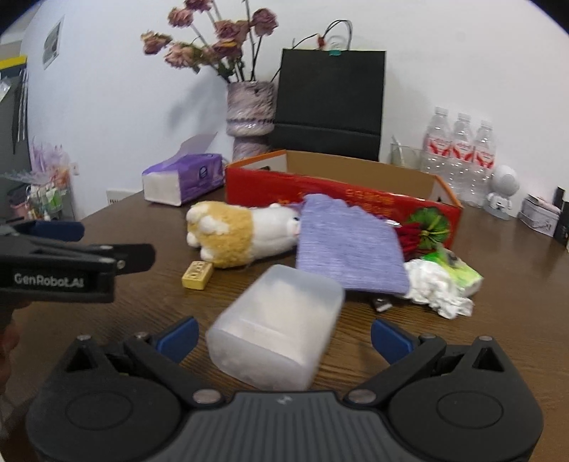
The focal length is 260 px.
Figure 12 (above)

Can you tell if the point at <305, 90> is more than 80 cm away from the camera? nope
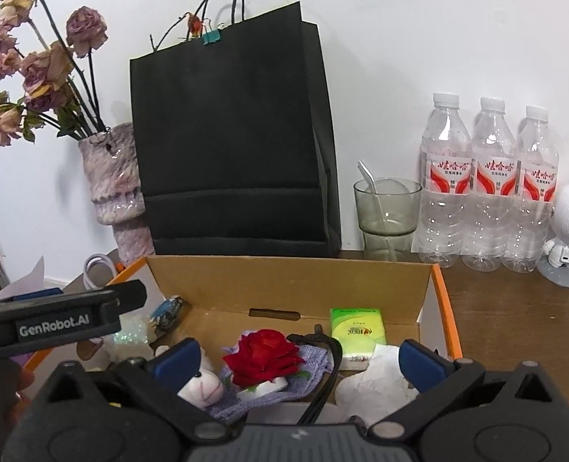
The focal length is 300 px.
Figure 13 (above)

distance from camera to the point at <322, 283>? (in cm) 29.4
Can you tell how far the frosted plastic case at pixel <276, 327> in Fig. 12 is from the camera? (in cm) 15.1
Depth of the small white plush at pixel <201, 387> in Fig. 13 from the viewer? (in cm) 19.7
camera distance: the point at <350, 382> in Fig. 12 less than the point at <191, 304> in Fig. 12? yep
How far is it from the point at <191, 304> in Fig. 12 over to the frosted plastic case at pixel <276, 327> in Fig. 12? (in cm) 10.5
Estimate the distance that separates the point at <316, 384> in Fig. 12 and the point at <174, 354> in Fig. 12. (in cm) 9.9
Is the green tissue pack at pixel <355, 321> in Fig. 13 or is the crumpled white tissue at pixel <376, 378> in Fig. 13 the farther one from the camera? green tissue pack
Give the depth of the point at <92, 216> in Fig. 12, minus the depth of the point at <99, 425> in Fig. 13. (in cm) 36.7
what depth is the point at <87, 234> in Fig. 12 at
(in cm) 33.9
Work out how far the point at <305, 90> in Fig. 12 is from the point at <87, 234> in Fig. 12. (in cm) 54.4
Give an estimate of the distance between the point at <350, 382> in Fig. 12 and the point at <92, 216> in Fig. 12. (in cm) 51.7
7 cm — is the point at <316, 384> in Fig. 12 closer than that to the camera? nope
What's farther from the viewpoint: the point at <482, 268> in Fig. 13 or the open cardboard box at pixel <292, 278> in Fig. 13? point at <482, 268> in Fig. 13
